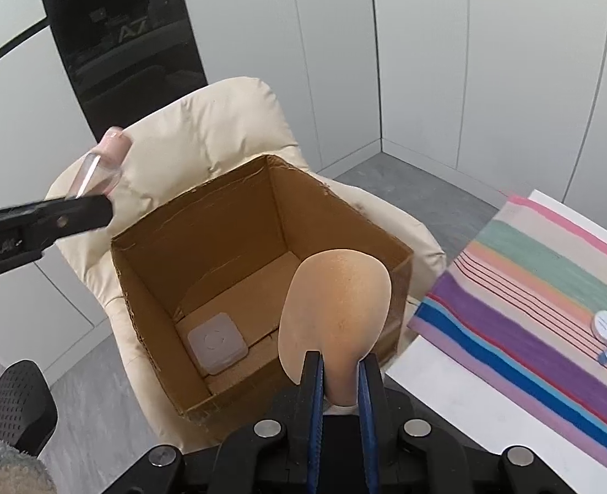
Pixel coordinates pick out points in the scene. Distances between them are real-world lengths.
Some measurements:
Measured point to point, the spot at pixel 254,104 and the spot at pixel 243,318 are 39.9cm apart.
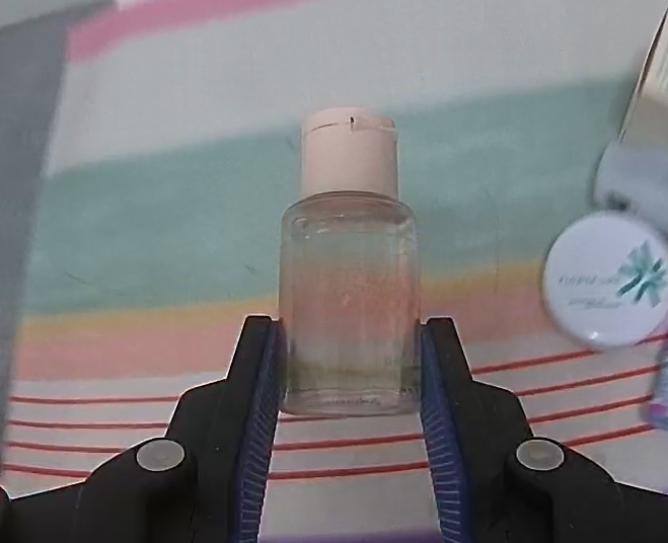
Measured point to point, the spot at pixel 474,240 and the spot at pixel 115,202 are 18.0cm apart.
